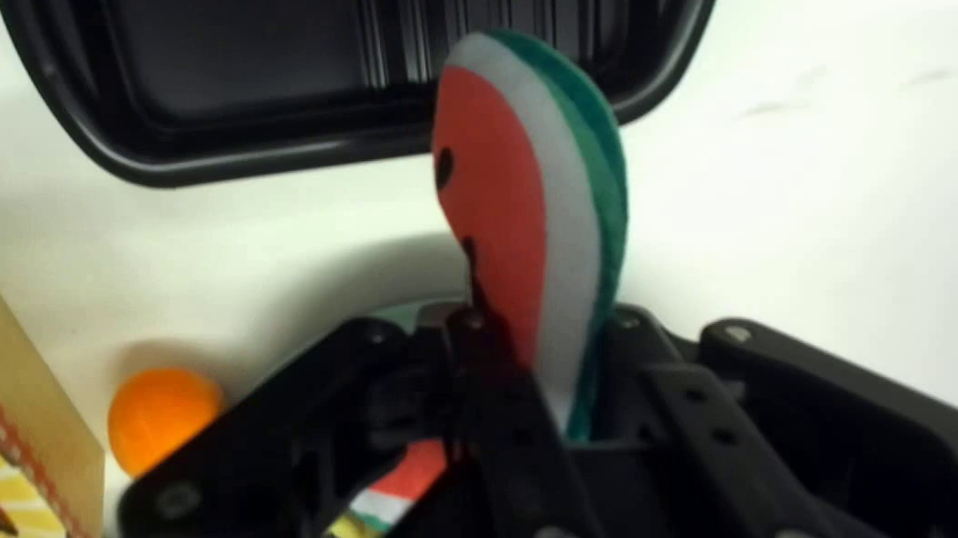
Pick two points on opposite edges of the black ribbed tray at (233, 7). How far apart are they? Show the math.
True size ≈ 24.9 cm
Edge pixels: (9, 33), (702, 33)
Apparent size = 702 - 9 = 693 px
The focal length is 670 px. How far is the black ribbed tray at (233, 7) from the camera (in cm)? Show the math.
Distance = focal length · true size / apparent size = 670 · 24.9 / 693 = 24.1 cm
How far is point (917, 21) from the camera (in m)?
0.27
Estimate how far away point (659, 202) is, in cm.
30.1
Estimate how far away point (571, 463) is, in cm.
8.3
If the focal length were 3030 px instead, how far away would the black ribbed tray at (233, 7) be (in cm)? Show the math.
Distance = focal length · true size / apparent size = 3030 · 24.9 / 693 = 108.9 cm
